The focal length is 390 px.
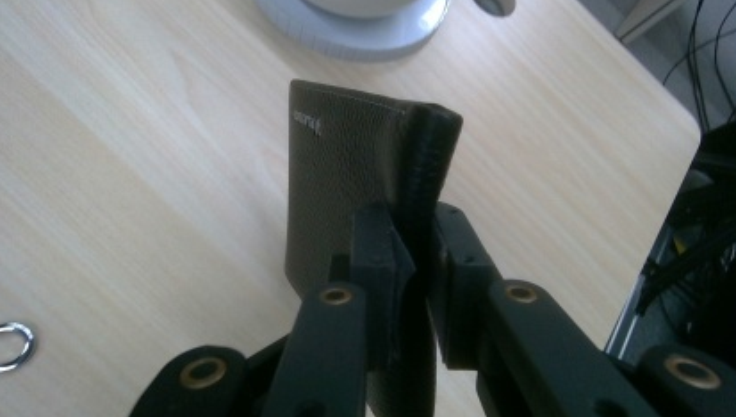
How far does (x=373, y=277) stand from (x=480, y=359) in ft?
0.083

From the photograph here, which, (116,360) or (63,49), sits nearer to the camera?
(116,360)

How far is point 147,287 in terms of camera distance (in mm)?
211

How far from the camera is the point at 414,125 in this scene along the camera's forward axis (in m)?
0.085

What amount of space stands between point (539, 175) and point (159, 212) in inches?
10.67

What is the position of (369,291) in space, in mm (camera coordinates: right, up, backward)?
(0, -16, -74)

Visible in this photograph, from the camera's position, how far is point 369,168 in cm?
11.0

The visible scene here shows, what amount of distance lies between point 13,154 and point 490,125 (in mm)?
308

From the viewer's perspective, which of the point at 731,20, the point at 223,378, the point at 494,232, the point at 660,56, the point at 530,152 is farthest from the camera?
the point at 731,20

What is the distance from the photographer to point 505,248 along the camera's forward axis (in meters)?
0.279

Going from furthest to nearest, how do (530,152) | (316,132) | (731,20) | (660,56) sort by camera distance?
1. (731,20)
2. (660,56)
3. (530,152)
4. (316,132)

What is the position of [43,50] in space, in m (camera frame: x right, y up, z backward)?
(-0.191, 0.093, -0.228)

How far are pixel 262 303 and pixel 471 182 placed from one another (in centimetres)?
16.8

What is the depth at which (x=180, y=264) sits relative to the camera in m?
0.219

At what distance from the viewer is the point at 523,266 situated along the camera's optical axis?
28.0cm

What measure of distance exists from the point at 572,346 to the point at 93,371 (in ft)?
0.745

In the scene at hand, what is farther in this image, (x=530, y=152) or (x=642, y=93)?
(x=642, y=93)

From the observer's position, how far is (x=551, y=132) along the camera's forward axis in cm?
32.4

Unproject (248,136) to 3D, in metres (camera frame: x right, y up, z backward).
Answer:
(-0.077, 0.046, -0.249)

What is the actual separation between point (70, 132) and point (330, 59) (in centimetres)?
16.8

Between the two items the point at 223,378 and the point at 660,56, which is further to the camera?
the point at 660,56

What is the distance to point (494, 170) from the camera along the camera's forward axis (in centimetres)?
29.6

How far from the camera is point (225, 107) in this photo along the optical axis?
9.83 inches
